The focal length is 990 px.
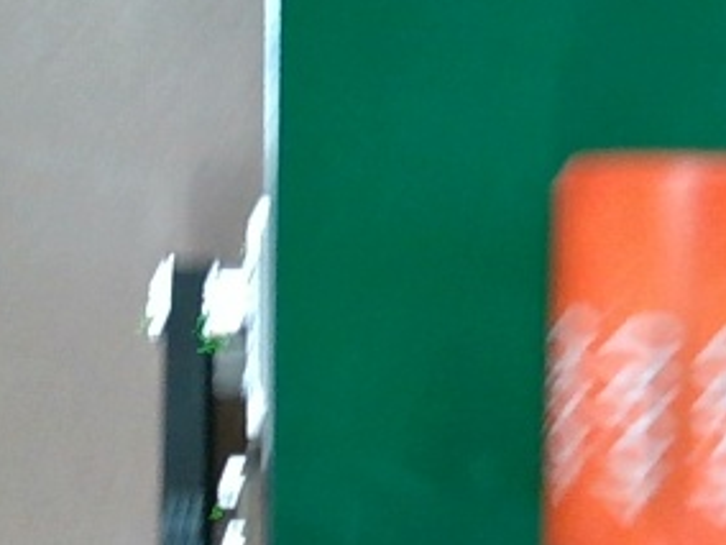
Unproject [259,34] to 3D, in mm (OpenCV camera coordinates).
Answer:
(-27, -64, 278)

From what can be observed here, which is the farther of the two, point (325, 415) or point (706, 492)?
point (325, 415)

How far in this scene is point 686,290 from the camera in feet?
0.606

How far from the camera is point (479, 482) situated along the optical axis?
8.64 inches

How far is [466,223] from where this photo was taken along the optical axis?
0.215 m

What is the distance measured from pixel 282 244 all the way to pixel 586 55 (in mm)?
76

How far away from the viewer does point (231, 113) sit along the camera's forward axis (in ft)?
0.914

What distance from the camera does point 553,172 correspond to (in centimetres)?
21.5

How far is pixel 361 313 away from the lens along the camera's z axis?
0.705 ft

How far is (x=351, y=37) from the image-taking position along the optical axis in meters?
0.211

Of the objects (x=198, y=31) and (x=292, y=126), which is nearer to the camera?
(x=292, y=126)

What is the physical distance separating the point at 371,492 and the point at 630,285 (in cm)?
7.4

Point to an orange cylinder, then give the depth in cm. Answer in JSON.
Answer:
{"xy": [668, 379], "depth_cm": 18.6}

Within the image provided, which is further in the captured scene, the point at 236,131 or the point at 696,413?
the point at 236,131

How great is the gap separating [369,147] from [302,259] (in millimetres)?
28

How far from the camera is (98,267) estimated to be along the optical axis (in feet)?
0.915

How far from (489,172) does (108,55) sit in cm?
11.8

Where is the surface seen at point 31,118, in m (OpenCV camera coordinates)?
(-0.087, -0.040, 0.275)
